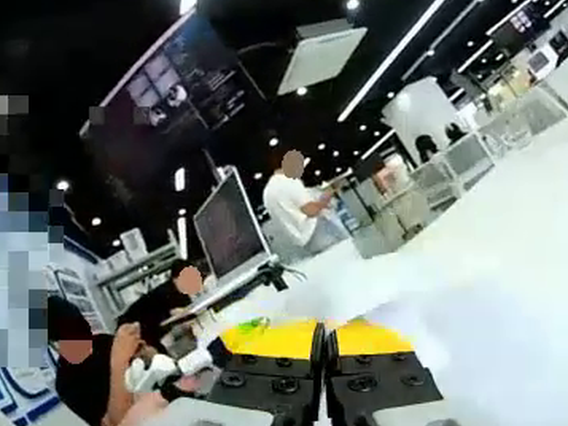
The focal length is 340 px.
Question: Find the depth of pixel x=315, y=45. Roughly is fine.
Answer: About 3.0 m from the camera.

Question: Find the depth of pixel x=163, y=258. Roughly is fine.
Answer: About 4.7 m from the camera.

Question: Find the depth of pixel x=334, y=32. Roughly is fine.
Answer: About 3.0 m from the camera.

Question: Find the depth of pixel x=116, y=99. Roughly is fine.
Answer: About 0.9 m from the camera.

